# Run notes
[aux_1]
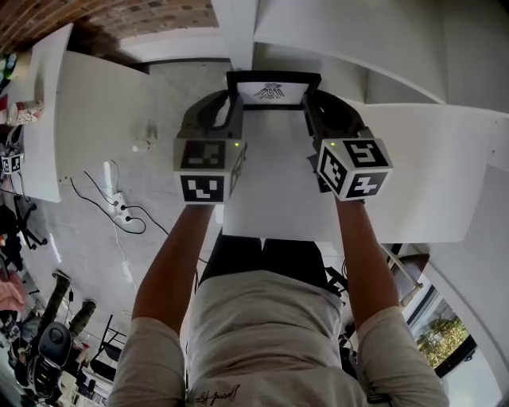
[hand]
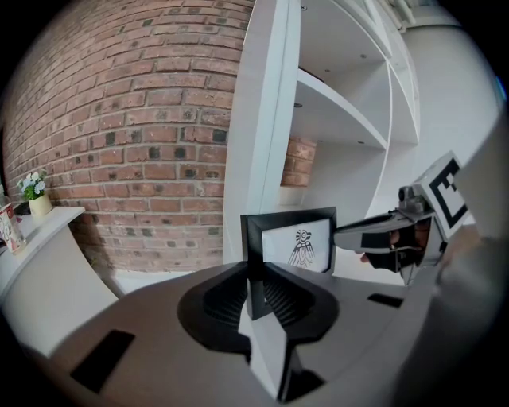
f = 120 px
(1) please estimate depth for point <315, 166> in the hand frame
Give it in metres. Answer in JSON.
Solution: {"answer_m": 0.374}
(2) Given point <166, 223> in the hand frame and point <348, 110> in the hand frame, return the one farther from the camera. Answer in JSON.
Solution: {"answer": "point <166, 223> in the hand frame"}
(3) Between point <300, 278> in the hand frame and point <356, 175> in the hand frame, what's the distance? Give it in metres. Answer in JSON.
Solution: {"answer_m": 0.305}
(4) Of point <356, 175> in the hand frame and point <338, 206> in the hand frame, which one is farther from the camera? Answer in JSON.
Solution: {"answer": "point <338, 206> in the hand frame"}
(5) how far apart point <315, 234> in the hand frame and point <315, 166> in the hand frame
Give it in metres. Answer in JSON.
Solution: {"answer_m": 0.315}
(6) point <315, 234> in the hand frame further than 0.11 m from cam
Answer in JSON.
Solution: {"answer": true}
